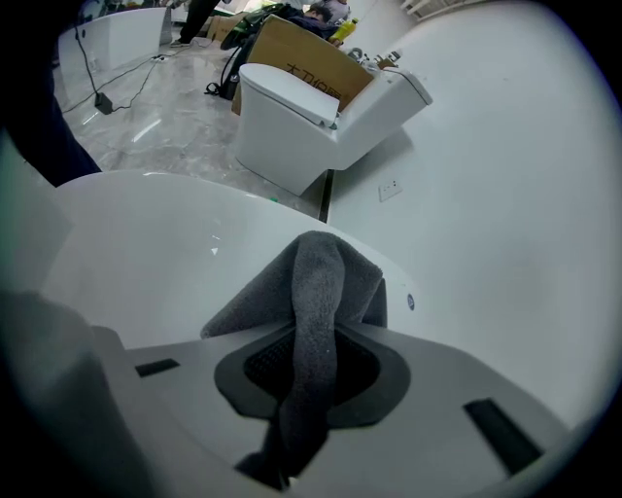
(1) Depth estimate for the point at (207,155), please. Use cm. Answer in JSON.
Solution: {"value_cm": 54.4}
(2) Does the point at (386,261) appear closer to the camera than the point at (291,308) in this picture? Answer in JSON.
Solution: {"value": false}
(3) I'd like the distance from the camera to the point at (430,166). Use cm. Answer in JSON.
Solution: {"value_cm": 31.9}
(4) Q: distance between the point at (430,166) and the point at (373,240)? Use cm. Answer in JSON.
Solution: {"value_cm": 27.5}
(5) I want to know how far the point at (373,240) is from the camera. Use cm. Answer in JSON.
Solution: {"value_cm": 41.8}
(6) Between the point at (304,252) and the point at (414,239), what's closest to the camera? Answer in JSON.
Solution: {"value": "point at (304,252)"}
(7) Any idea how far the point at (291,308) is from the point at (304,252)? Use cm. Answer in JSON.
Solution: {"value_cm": 4.3}
